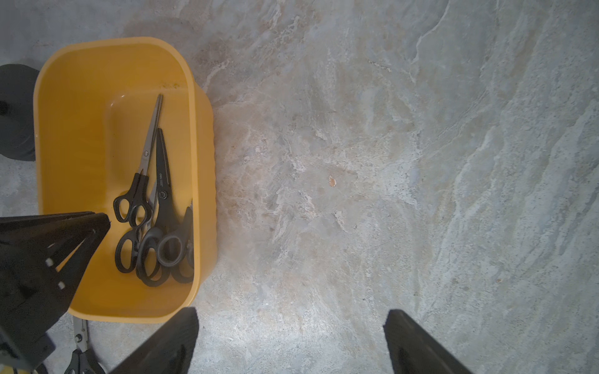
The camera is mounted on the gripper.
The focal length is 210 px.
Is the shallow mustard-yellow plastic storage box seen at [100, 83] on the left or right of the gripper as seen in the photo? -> Horizontally, the shallow mustard-yellow plastic storage box seen at [100, 83] is offset from the gripper to the left.
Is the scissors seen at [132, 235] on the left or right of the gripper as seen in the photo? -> Horizontally, the scissors seen at [132, 235] is offset from the gripper to the left.
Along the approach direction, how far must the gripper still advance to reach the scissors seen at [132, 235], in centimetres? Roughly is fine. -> Ignoring sideways offset, the scissors seen at [132, 235] is ahead of the fingertips along the approach axis by 15 centimetres.
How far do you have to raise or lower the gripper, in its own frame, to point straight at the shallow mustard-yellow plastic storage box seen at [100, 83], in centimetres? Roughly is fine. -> For the arm to point straight at the shallow mustard-yellow plastic storage box seen at [100, 83], its up/down shift in the gripper frame is 9 centimetres up.
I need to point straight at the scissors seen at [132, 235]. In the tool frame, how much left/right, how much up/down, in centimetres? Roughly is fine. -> The in-plane displacement from the gripper axis to the scissors seen at [132, 235] amounts to 20 centimetres left and 7 centimetres down.
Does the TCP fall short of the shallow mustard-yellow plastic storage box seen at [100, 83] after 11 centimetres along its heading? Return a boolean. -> true
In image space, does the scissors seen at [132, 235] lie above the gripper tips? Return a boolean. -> True.
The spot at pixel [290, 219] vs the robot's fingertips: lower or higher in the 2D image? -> In the 2D image, the spot at pixel [290, 219] appears higher than the robot's fingertips.
